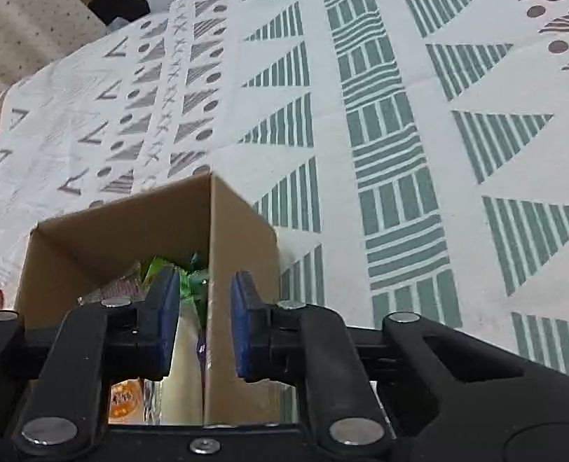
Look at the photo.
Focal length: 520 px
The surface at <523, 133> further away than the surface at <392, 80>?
no

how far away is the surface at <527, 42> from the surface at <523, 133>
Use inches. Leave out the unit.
3.6

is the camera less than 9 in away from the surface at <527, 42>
no

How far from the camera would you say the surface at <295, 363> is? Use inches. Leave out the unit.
3.8

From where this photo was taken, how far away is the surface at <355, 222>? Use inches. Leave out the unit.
14.0

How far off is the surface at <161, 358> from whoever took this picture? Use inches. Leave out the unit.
3.7

